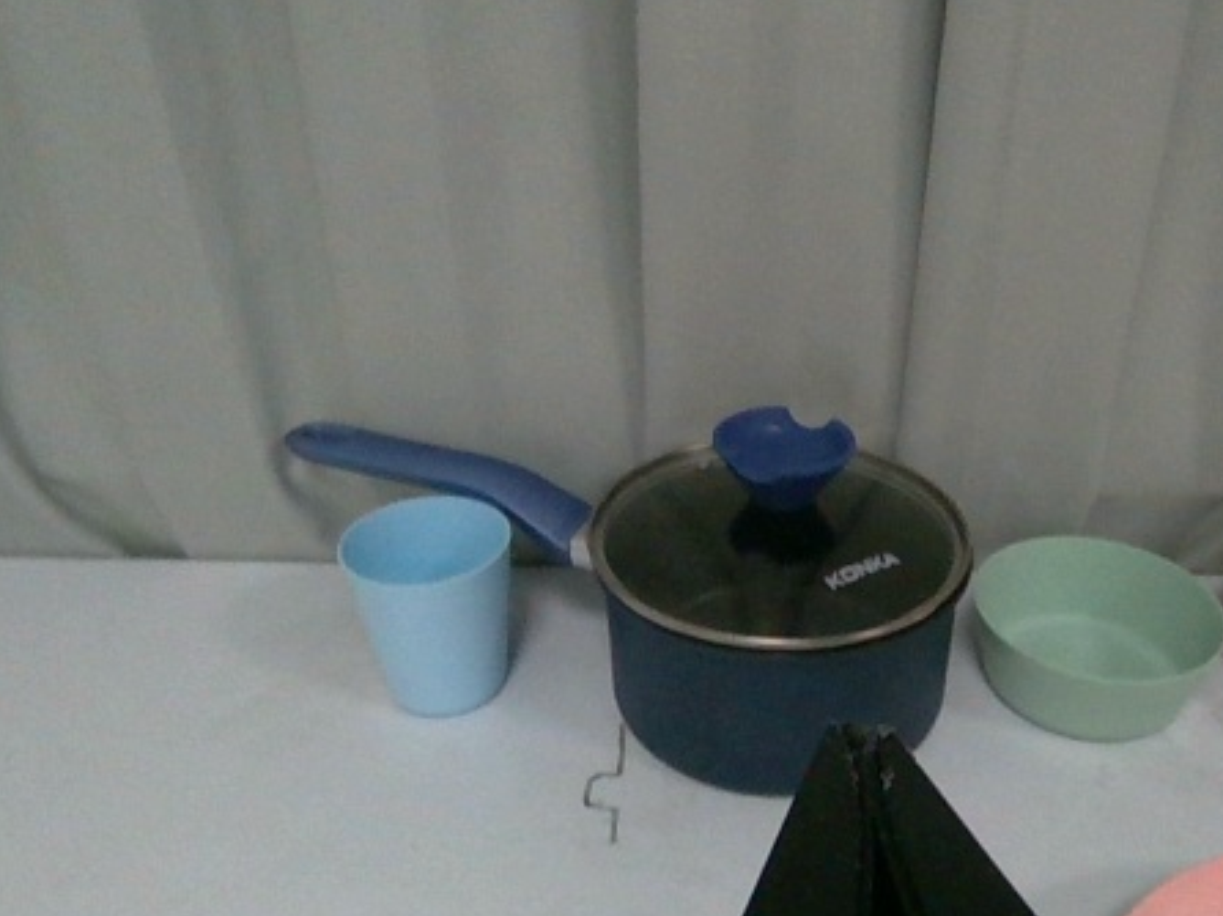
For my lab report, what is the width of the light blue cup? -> ~6.3 cm.
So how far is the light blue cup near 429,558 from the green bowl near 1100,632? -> ~34.2 cm.
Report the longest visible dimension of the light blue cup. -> ~10.2 cm.
